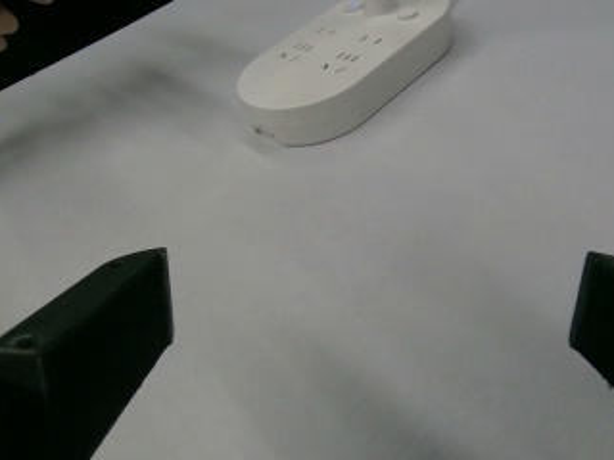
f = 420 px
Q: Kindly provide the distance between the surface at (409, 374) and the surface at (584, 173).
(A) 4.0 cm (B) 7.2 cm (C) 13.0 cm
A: (C) 13.0 cm
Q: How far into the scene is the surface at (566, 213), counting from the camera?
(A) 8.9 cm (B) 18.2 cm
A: (B) 18.2 cm
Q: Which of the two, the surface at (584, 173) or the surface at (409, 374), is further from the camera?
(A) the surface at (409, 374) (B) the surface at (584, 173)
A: (B) the surface at (584, 173)
